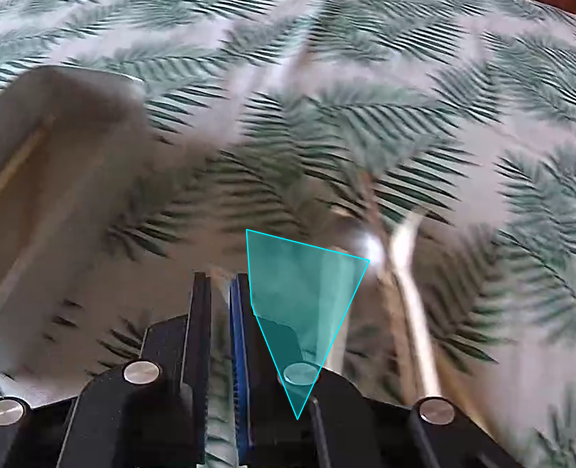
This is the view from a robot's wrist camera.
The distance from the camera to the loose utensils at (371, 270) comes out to 0.256 m.
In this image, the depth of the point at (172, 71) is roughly 0.358 m.
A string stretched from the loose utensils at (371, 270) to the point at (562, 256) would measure 0.146 m.
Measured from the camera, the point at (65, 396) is 0.201 m away.
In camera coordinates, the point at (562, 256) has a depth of 0.264 m.
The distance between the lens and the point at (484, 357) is 0.227 m.
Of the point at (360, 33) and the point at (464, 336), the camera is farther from the point at (360, 33).
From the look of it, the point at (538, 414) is 0.206 m from the camera.
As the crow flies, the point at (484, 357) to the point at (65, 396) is 0.231 m.
